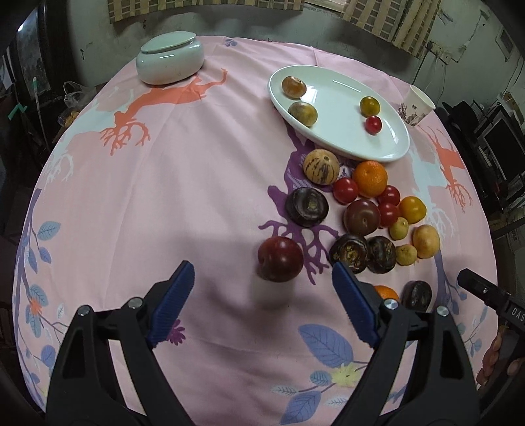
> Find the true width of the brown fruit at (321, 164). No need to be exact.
4 cm
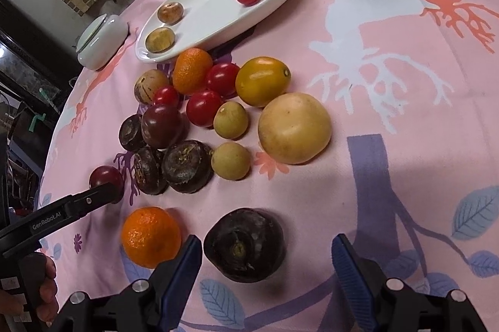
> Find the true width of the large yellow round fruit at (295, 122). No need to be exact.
4 cm
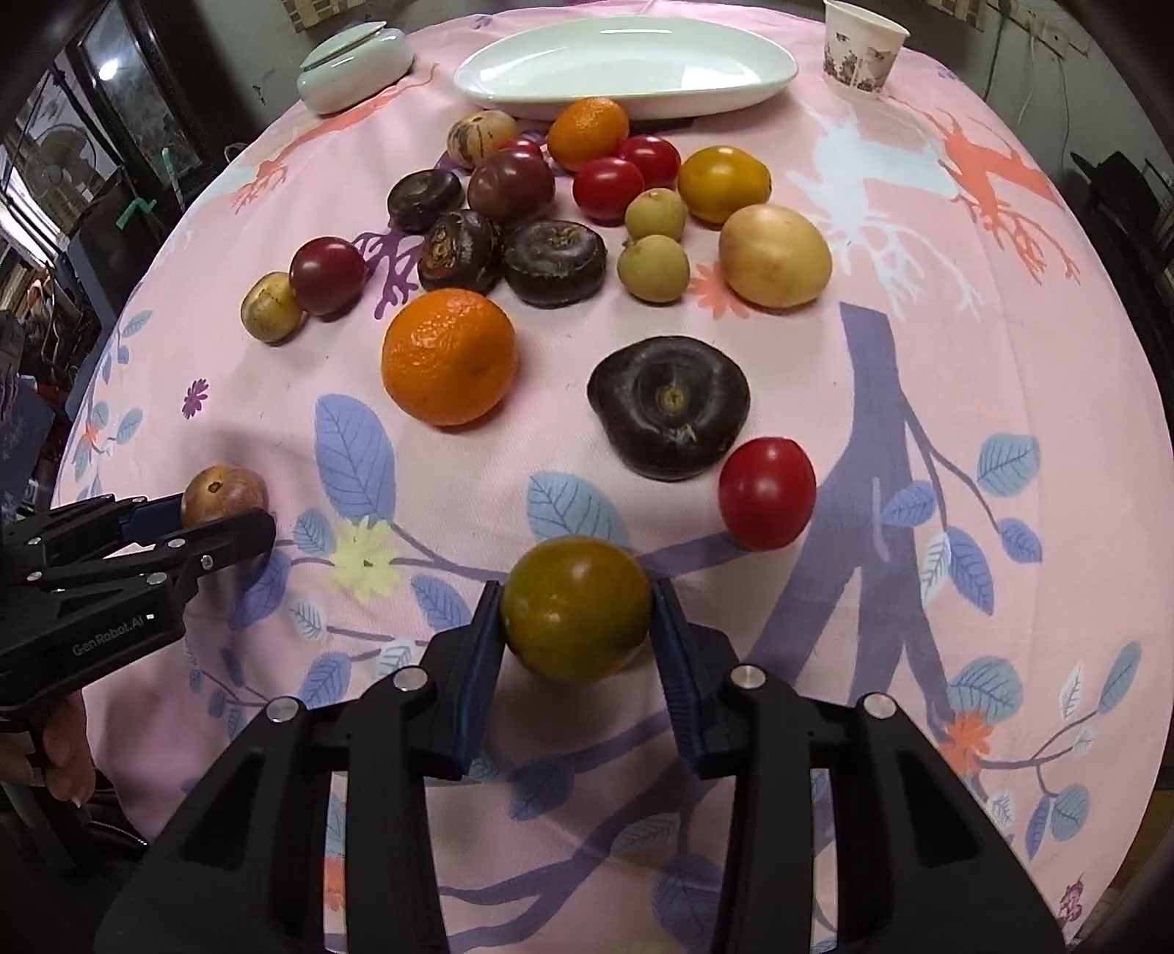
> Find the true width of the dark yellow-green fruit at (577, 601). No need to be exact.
4 cm
